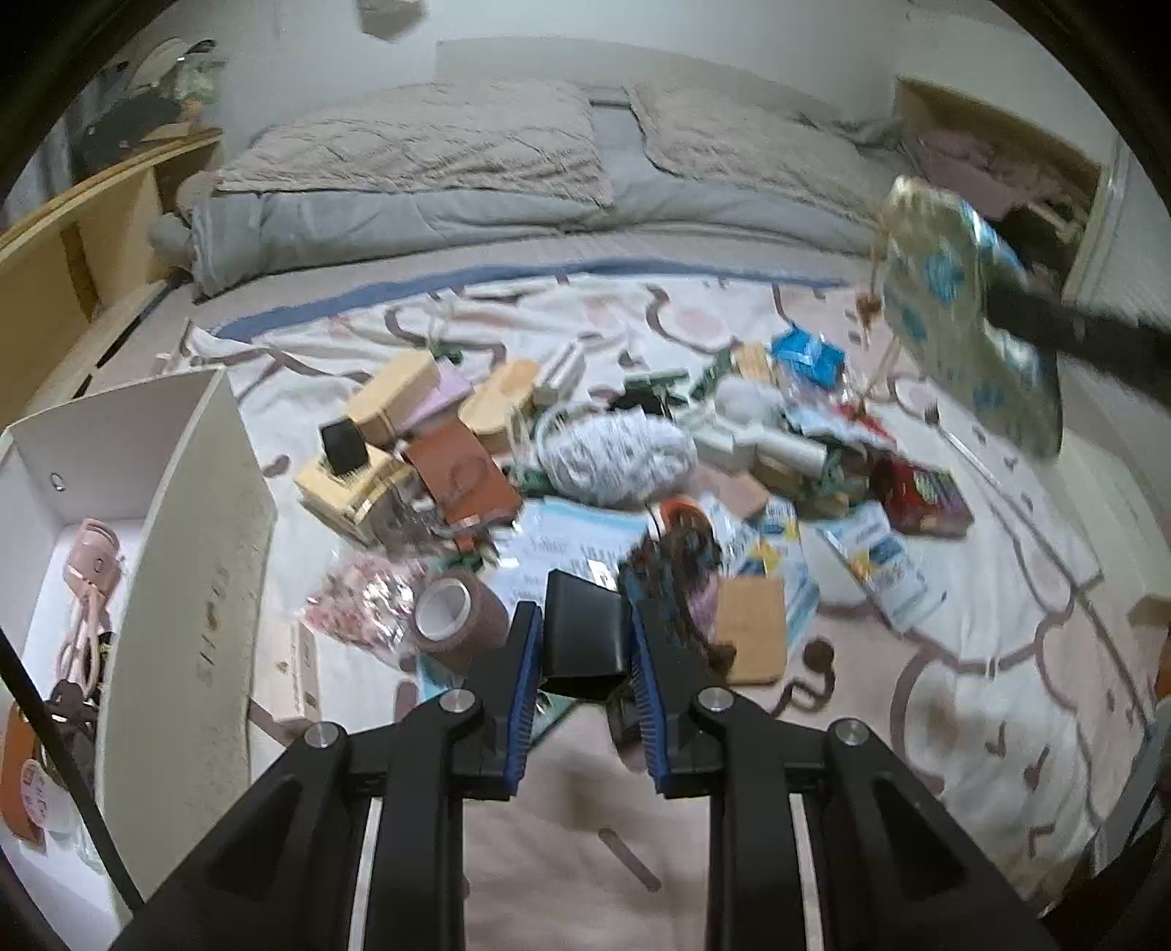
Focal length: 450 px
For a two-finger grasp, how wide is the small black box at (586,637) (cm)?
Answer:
2.1 cm
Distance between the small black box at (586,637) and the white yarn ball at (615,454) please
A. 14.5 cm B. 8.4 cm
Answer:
A.
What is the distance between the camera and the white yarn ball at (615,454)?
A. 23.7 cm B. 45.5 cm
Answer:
A.
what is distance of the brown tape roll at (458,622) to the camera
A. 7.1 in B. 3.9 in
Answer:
A.
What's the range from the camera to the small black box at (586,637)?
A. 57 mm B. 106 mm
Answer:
B.
